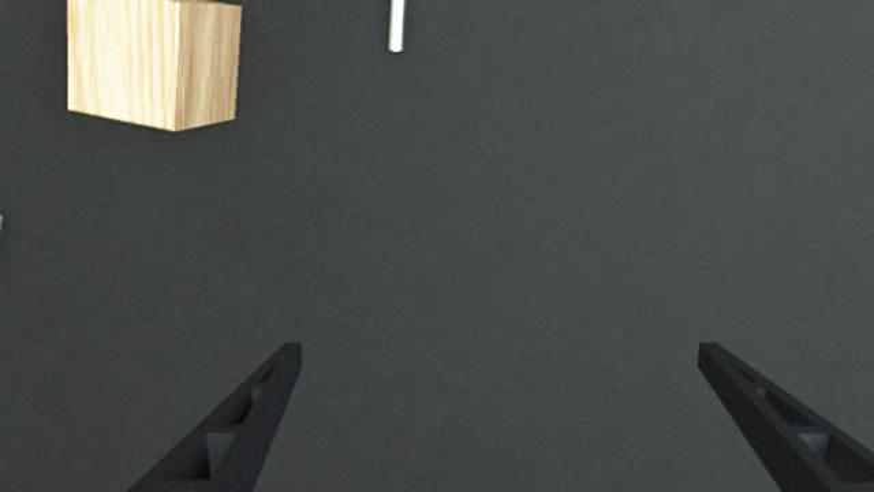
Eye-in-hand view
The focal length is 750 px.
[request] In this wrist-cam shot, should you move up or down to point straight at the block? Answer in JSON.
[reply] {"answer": "up"}
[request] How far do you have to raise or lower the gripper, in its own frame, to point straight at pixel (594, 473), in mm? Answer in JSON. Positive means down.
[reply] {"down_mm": 159}
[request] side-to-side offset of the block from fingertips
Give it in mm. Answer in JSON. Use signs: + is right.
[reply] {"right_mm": -140}
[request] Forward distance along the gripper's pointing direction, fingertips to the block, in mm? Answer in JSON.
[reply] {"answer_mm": 196}
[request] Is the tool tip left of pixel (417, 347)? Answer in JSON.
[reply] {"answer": false}
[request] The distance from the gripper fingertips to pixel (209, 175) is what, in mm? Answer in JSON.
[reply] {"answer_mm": 289}
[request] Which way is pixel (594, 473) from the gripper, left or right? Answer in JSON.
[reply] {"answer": "right"}
